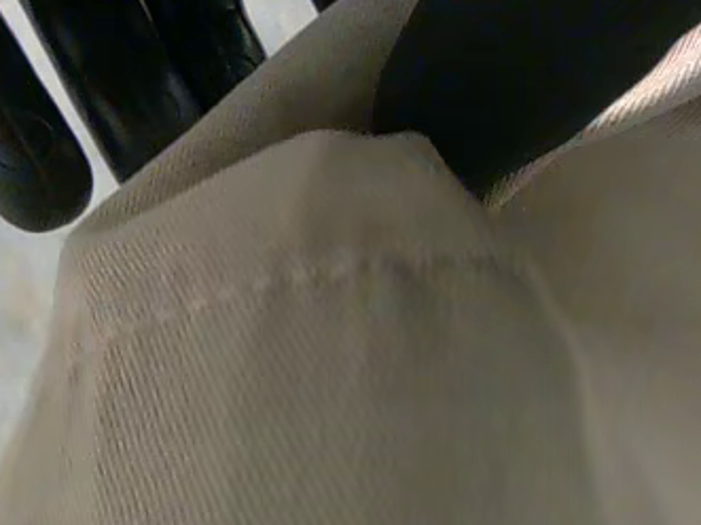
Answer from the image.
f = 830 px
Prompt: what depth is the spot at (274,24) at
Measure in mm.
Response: approx. 735 millimeters

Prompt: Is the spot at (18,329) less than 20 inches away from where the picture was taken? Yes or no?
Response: no

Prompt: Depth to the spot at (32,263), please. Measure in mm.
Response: approx. 634 millimeters

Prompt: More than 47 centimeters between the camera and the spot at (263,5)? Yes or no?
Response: yes

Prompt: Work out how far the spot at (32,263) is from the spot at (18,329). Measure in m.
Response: approx. 0.053 meters

